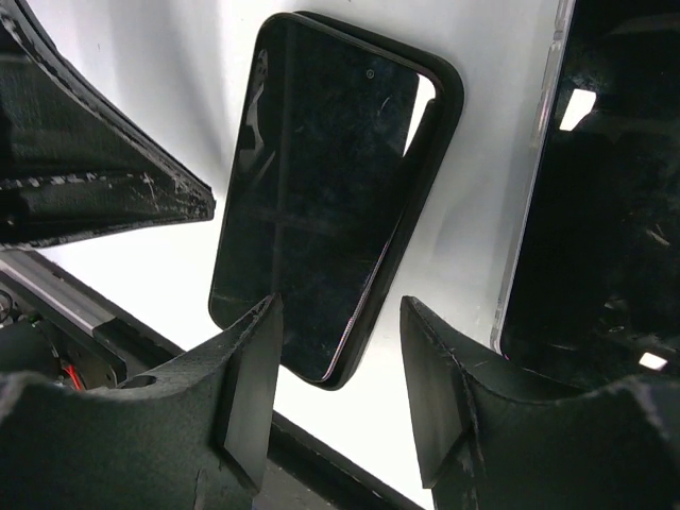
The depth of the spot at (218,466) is 7.3 cm.
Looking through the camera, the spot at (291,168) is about 16.2 cm away.
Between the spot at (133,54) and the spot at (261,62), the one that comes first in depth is the spot at (261,62).
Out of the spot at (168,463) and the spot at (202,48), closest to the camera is the spot at (168,463).
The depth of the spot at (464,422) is 6.9 cm.
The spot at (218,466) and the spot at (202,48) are 17.6 cm apart.
